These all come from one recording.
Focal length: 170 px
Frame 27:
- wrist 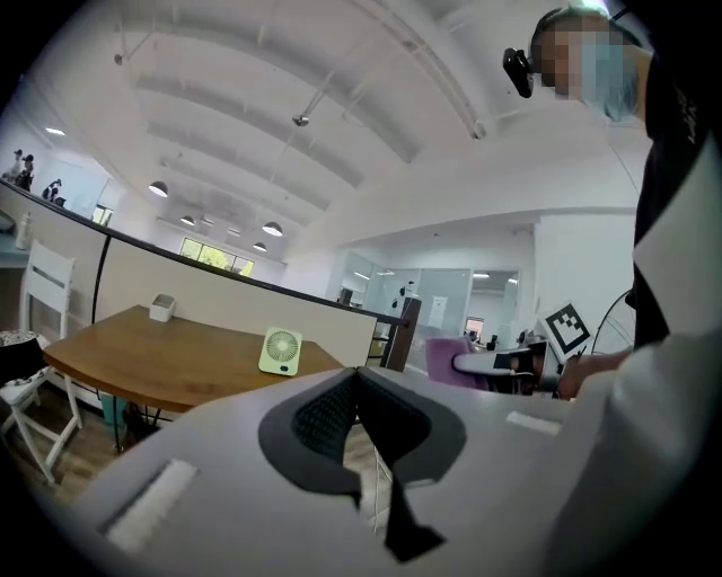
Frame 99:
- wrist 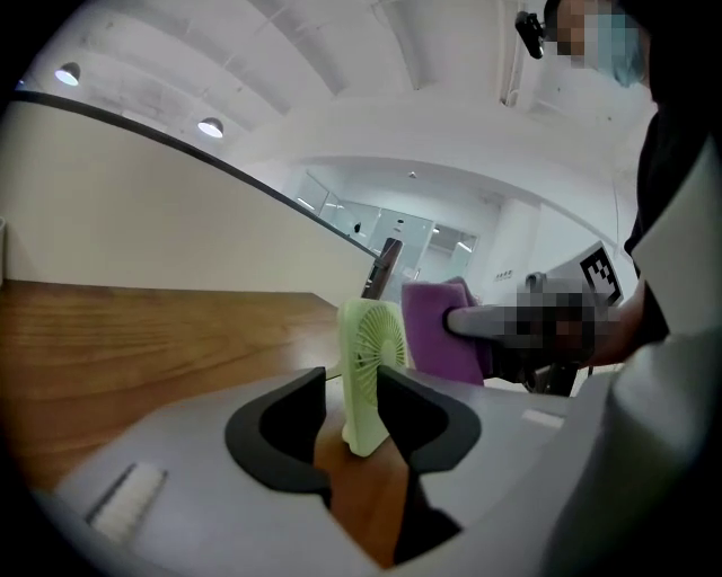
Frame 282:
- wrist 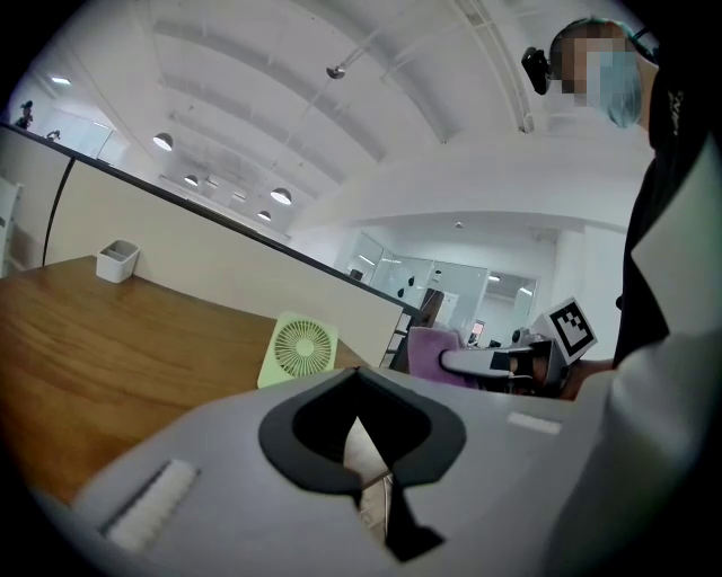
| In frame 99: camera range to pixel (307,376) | 0.09 m |
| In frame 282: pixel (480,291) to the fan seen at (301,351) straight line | 3.76 m |
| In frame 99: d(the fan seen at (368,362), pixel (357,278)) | 0.85 m |
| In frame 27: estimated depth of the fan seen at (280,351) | 0.56 m |
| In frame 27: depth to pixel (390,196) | 2.76 m |
